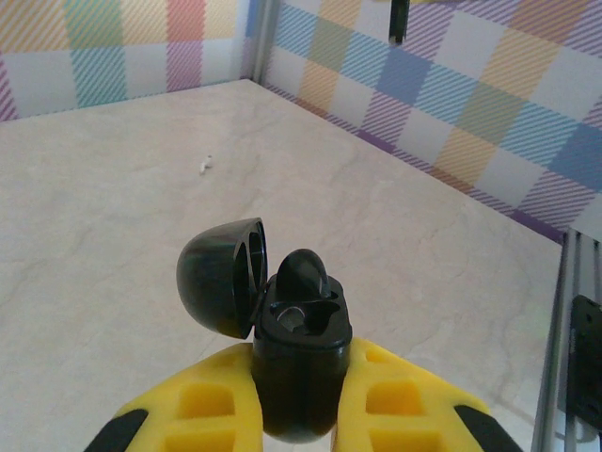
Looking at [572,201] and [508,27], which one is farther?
[572,201]

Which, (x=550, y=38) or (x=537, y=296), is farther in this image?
(x=550, y=38)

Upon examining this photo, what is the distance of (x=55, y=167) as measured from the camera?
448mm

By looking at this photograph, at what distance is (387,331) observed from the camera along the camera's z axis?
0.376 meters

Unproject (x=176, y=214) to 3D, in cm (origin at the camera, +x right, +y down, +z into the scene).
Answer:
(-14.1, -1.5, 43.5)

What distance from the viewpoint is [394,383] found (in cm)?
6.8

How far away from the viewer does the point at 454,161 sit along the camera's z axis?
2.388 feet

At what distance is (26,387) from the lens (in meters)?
0.259

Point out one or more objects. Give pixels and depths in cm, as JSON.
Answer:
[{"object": "black charging case", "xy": [301, 392], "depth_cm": 6.9}]

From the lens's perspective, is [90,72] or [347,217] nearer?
[347,217]

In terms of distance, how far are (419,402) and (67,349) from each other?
0.305 metres

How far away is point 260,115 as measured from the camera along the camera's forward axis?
71.0 centimetres

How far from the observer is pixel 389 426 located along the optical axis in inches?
2.21

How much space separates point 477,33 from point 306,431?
729mm

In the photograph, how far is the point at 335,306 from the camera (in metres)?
0.087

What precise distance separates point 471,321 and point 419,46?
0.518m

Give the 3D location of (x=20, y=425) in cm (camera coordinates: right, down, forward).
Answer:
(-18.1, 13.0, 24.1)

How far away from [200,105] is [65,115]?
22.1 centimetres
